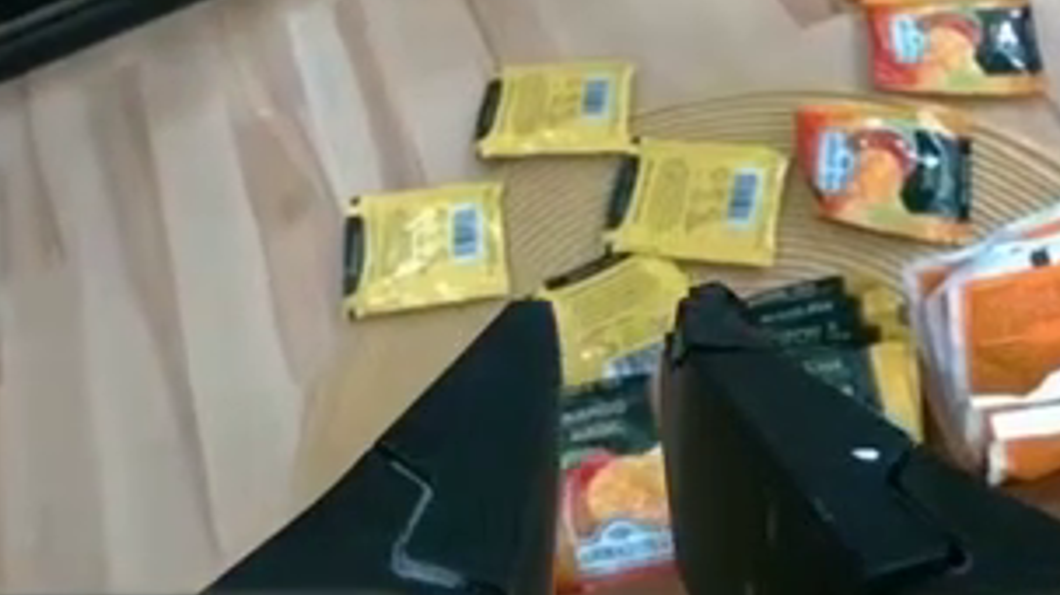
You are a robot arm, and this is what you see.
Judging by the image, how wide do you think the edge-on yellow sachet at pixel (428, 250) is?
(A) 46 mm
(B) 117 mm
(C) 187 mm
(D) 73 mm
D
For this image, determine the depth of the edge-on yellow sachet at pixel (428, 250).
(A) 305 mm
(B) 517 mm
B
